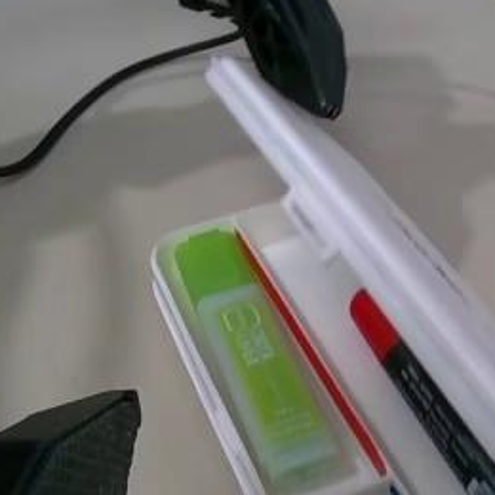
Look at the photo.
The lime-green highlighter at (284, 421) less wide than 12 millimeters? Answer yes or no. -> no
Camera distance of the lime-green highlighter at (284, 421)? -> 9.2 inches
